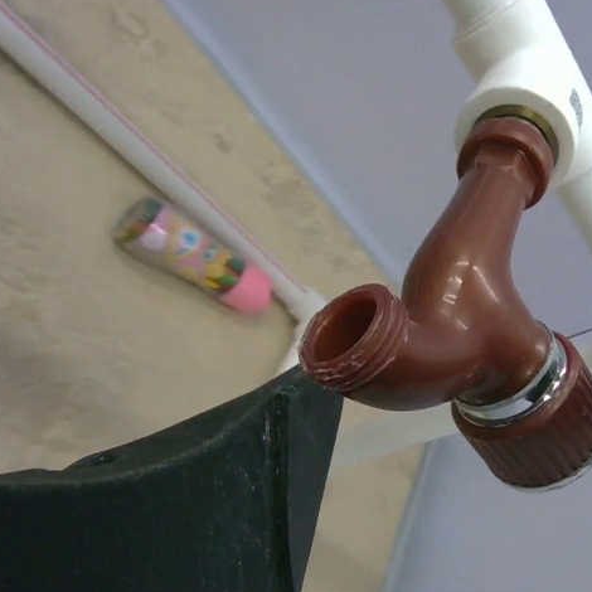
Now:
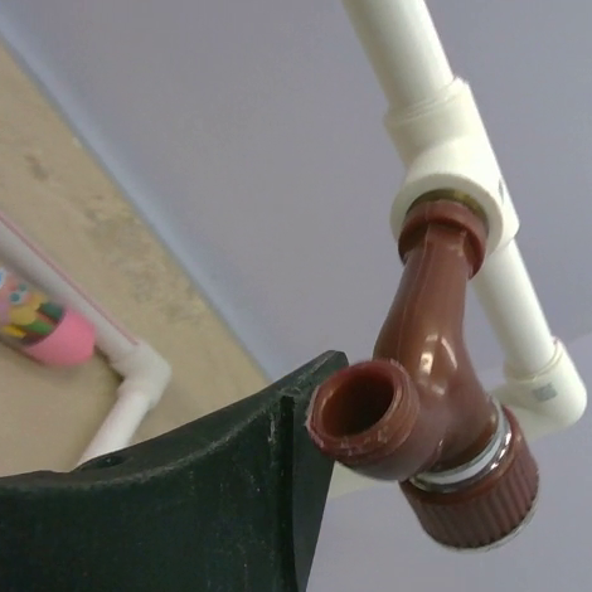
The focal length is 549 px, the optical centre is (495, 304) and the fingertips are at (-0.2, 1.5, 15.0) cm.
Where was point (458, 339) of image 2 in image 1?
[500, 265]
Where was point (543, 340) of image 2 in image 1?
out of view
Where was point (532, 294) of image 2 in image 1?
out of view
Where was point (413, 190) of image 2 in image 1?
[474, 109]
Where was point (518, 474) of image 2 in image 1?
[579, 409]
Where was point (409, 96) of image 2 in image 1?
[470, 7]
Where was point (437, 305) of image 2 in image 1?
[476, 229]
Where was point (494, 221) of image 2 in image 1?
[563, 136]
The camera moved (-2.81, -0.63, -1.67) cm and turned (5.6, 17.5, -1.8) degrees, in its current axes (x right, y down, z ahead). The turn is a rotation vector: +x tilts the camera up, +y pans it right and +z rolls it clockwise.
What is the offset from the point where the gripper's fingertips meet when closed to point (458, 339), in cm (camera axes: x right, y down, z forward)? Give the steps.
Same point in image 1: (500, 265)
Lens distortion: small
Corrected for the turn = (500, 265) rotated by (-5.6, -17.5, 1.8) degrees = (328, 316)
Shift in x = 328 - 458 = -130 px
Pixels from centre = 328 - 495 = -167 px
Depth = (focal length · move right - pixels from centre · move ahead) / shift = (549 · (-2.81) - (-167) · (-1.67)) / (-130) = (-1542.69 - 278.89) / (-130) = -1821.58 / (-130) = 14.0 cm
Right of the camera = (x - centre x) · depth / focal length = (458 - 495) · 14.0 / 549 = -0.9 cm
Down from the camera = (y - centre y) · depth / focal length = (339 - 304) · 14.0 / 549 = 0.9 cm
From the fingertips = (right, down, depth) - fingertips = (-0.9, 0.9, 14.0) - (-0.2, 1.5, 15.0) = (-0.7, -0.6, -1.0) cm
Between the fingers? maybe
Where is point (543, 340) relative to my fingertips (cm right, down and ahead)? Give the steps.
Same point in image 1: out of view, so can't triangulate
Depth ≈ 25.8 cm
Right of the camera = (x - centre x) · depth / focal length = (543 - 495) · 25.8 / 549 = 2.3 cm
Down from the camera = (y - centre y) · depth / focal length = (340 - 304) · 25.8 / 549 = 1.7 cm
From the fingertips = (right, down, depth) - fingertips = (2.3, 1.7, 25.8) - (-0.2, 1.5, 15.0) = (2.5, 0.2, 10.8) cm
Between the fingers? no
